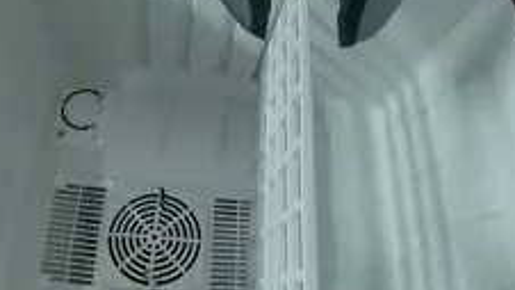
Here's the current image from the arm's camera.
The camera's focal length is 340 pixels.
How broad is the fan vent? 9.0 cm
